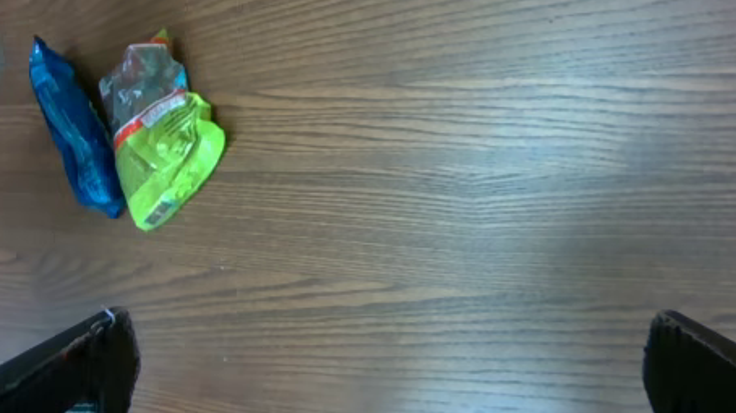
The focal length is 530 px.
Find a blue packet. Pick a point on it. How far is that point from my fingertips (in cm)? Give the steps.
Where the fingertips would meet: at (386, 337), depth ≈ 9.5 cm
Blue packet: at (73, 122), depth ≈ 50.4 cm
Ahead = object depth - fingertip depth = 50.4 - 9.5 = 40.9 cm
Right of the fingertips ≈ -30.3 cm
Down from the fingertips ≈ -5.6 cm
Distance = √(ahead² + right² + down²) = √(40.9² + (-30.3)² + (-5.6)²) = 51.2 cm
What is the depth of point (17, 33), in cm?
58.4
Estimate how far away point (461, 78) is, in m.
0.42
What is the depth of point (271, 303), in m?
0.47
